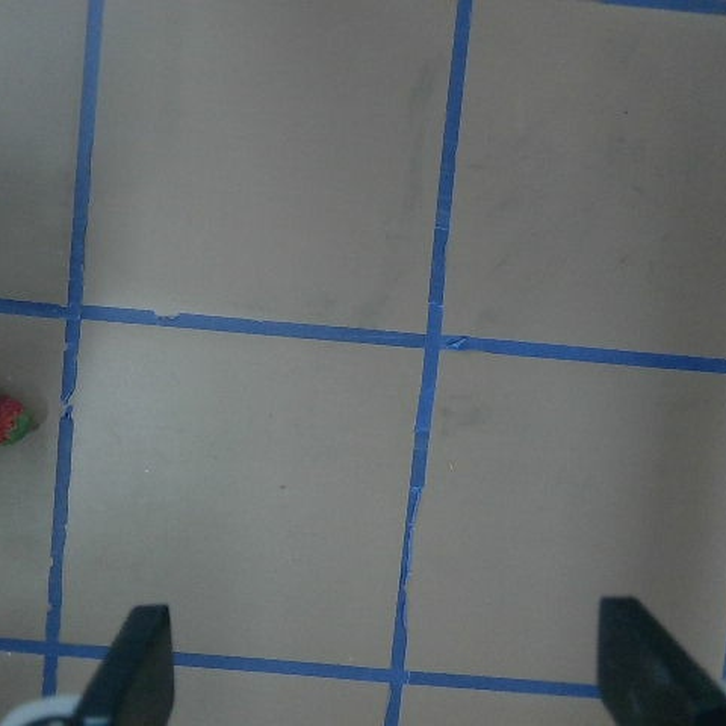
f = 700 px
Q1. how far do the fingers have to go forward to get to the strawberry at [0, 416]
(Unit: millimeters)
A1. It's 289 mm.

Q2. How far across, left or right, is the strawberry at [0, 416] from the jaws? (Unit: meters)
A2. From here, 0.225 m left.

